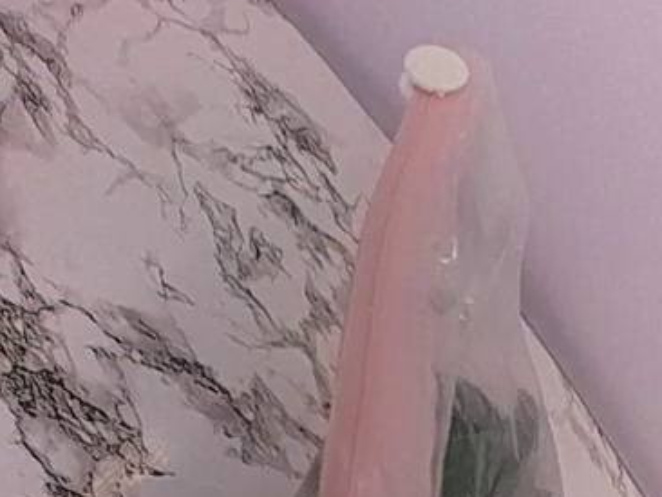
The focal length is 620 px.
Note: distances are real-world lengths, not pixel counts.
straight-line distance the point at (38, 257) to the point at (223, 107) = 158 mm
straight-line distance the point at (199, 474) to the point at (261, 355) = 74 mm
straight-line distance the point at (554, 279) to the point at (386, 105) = 180 mm
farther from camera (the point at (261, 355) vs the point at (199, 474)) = the point at (261, 355)
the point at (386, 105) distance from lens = 460 mm
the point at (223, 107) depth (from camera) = 389 mm
